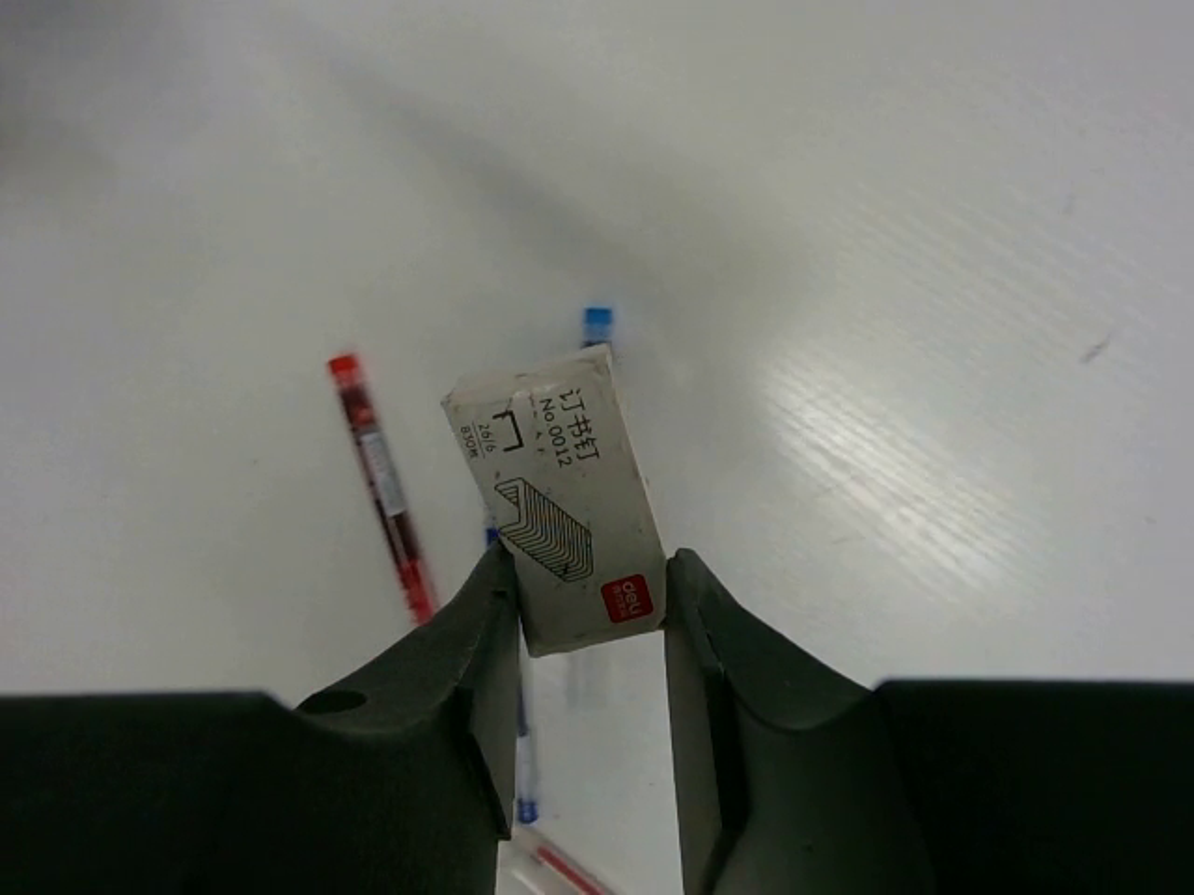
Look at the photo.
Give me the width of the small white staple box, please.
~1.1 inches.
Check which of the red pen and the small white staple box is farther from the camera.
The red pen.
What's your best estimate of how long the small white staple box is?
~2.0 inches.
